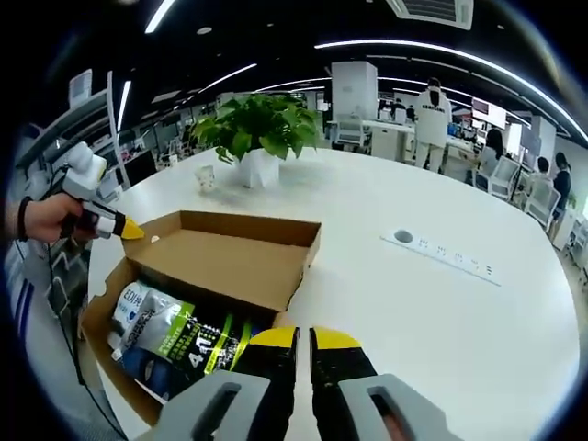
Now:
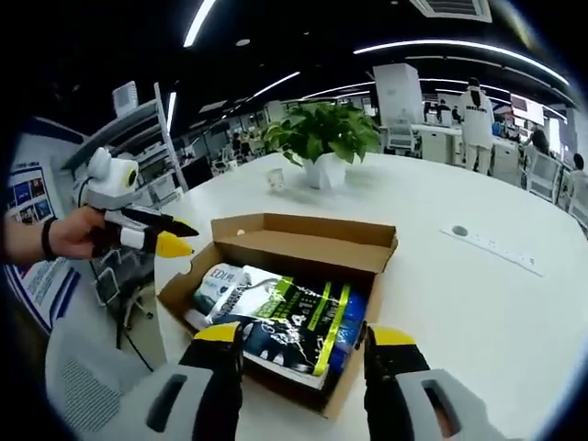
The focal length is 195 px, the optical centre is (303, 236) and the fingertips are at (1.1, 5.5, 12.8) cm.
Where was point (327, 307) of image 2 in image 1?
[225, 347]
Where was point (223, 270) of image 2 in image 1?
[134, 291]
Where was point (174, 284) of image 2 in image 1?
[92, 307]
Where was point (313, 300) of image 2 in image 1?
[212, 336]
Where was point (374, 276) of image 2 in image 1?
[276, 314]
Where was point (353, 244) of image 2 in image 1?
[271, 246]
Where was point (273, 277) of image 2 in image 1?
[175, 303]
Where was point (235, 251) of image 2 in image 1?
[143, 269]
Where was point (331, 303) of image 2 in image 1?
[230, 342]
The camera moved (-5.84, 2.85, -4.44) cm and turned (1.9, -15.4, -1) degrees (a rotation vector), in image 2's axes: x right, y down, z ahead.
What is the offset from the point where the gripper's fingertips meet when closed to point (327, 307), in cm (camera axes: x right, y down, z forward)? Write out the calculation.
Same point in image 1: (225, 347)
Lens distortion: too large to triangulate
Estimated depth ≈ 20.5 cm
Right of the camera ≈ 2.6 cm
Down from the camera ≈ 7.8 cm
Offset = (right, down, depth) − fingertips = (2.6, 7.8, 20.5) − (1.1, 5.5, 12.8) = (1.5, 2.3, 7.7) cm
Would the fingertips close on that exact spot? no
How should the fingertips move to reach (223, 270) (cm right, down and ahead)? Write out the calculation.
Same point in image 1: (134, 291)
Lens distortion: too large to triangulate
Estimated depth ≈ 29.9 cm
Right of the camera ≈ -13.3 cm
Down from the camera ≈ 5.6 cm
Offset = (right, down, depth) − fingertips = (-13.3, 5.6, 29.9) − (1.1, 5.5, 12.8) = (-14.4, 0.1, 17.1) cm
Would the fingertips close on that exact spot? no
